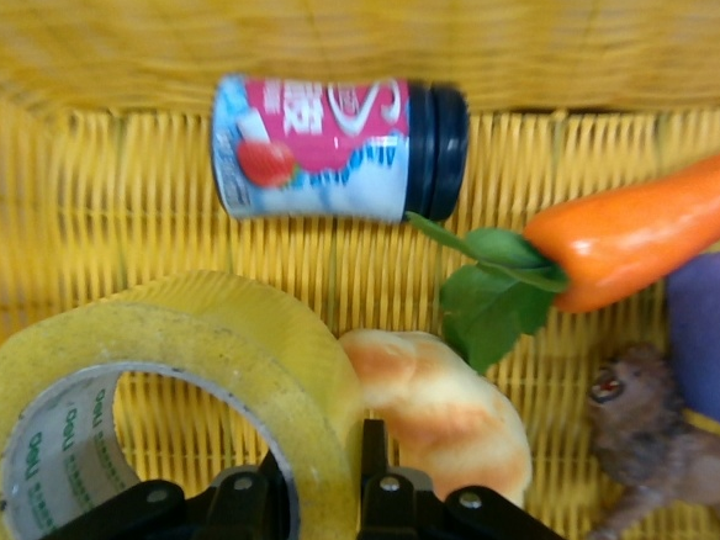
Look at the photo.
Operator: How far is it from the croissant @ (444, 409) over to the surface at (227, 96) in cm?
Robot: 12.8 centimetres
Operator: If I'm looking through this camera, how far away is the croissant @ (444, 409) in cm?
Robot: 17.1 centimetres
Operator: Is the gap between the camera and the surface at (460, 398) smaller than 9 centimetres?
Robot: no
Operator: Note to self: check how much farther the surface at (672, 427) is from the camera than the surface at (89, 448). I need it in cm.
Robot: 2.7 centimetres
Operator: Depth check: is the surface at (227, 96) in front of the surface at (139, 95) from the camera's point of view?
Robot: yes
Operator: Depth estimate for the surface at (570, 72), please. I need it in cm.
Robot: 16.8 centimetres
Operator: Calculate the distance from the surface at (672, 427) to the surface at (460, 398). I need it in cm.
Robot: 8.0 centimetres
